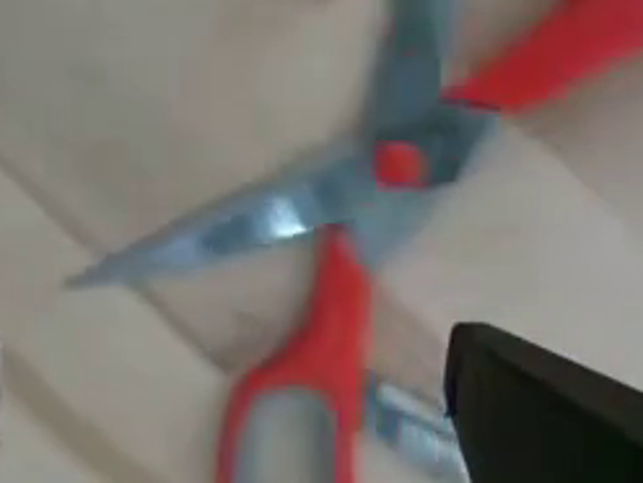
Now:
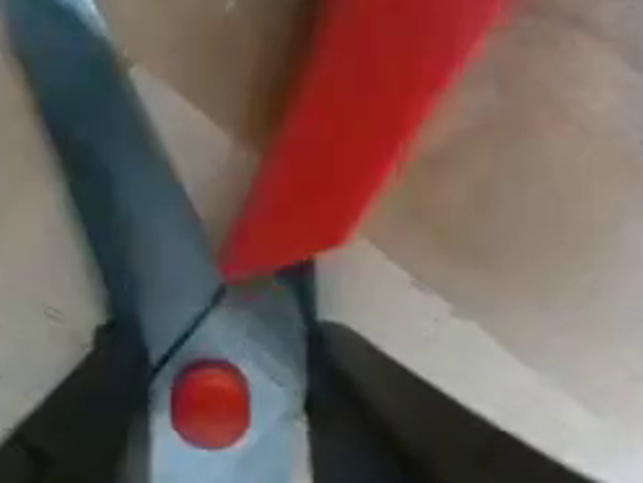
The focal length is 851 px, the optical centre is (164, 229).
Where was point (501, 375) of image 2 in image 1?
[567, 182]
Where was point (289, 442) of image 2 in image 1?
[441, 201]
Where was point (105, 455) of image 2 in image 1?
on the gripper
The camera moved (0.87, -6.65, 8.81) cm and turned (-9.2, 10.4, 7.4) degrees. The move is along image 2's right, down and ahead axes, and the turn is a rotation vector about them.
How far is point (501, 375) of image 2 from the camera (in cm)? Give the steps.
In image 1: (567, 182)
Lens distortion: small
With the camera's turn undone = (567, 182) rotated by (9.2, -10.4, -7.4) degrees = (381, 10)
Shift in y = 10 - 375 = -365 px
Pixels from centre = 10 - 229 = -219 px
Depth = (focal length · move down - pixels from centre · move ahead) / shift = (851 · (-6.65) - (-219) · 8.81) / (-365) = (-5659.15 - (-1929.39)) / (-365) = -3729.76 / (-365) = 10.2 cm
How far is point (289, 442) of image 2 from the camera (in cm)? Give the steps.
In image 1: (441, 201)
Lens distortion: small
With the camera's turn undone = (441, 201) rotated by (9.2, -10.4, -7.4) degrees = (268, 41)
Shift in y = 41 - 442 = -401 px
Pixels from centre = 41 - 229 = -188 px
Depth = (focal length · move down - pixels from centre · move ahead) / shift = (851 · (-6.65) - (-188) · 8.81) / (-401) = (-5659.15 - (-1656.28)) / (-401) = -4002.87 / (-401) = 10.0 cm
